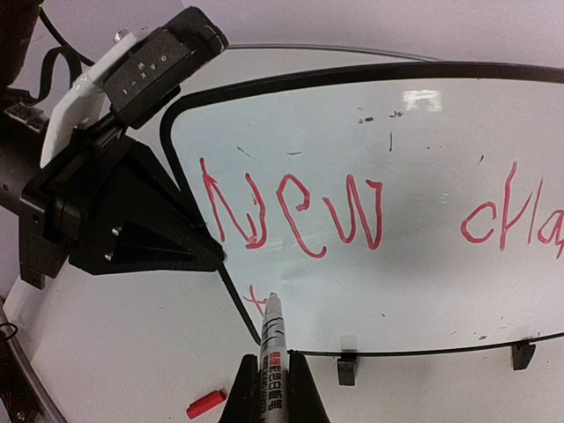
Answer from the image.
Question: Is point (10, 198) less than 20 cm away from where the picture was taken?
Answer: yep

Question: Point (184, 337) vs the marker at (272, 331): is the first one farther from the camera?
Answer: yep

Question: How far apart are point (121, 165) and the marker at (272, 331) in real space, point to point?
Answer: roughly 10.5 cm

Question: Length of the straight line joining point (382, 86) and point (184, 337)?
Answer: roughly 29.1 cm

